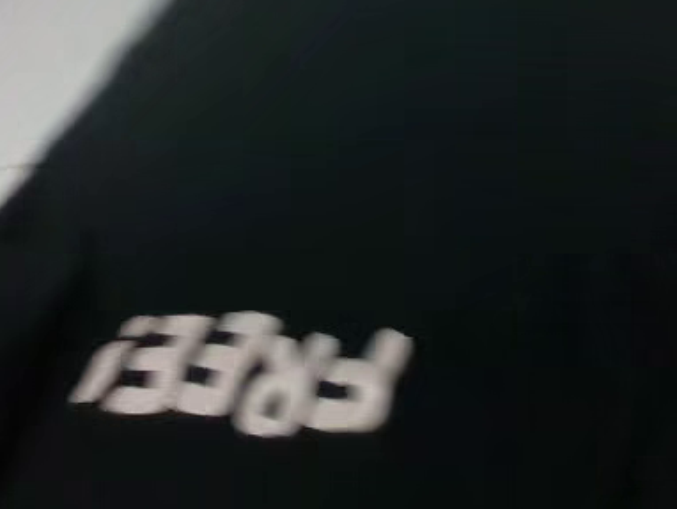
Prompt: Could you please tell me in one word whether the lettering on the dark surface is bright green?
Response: No, whitish.

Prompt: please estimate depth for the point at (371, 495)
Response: approx. 40.0 centimeters

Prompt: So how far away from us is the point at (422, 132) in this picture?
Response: approx. 54.1 centimeters

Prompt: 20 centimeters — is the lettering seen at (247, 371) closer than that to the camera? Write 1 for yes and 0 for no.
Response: 0

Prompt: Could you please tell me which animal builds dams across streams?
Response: Beavers build dams across streams.

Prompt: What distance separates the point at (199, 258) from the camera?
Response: approx. 56.4 centimeters

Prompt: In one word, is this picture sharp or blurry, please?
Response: Blurry

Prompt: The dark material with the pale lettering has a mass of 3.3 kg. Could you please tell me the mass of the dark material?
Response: It is 3.3 kg.

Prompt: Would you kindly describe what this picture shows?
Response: The picture shows a blurry view of a dark, nearly black surface with pale, upside-down lettering on it, and a light grey area in the upper left corner.

